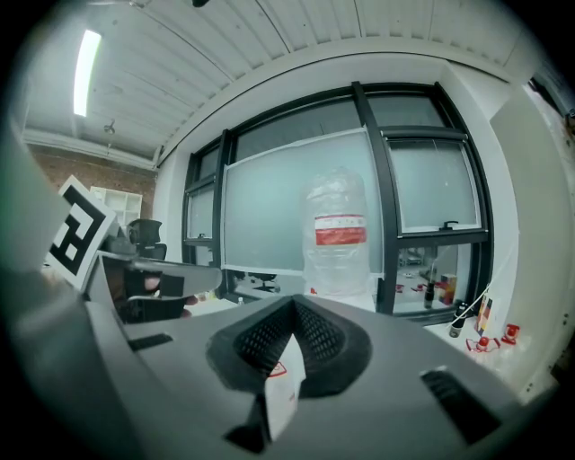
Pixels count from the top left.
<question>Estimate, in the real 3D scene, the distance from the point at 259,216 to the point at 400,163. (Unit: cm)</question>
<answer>128.3 cm</answer>
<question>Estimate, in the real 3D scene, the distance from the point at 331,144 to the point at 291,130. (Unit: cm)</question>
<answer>50.8 cm</answer>
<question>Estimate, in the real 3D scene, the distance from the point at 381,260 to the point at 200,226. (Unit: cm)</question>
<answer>206.8 cm</answer>
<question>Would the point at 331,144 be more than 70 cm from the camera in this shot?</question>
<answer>yes</answer>
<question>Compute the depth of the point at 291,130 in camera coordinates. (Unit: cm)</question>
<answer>125.0 cm</answer>
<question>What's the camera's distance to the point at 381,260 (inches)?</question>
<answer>33.7 in</answer>
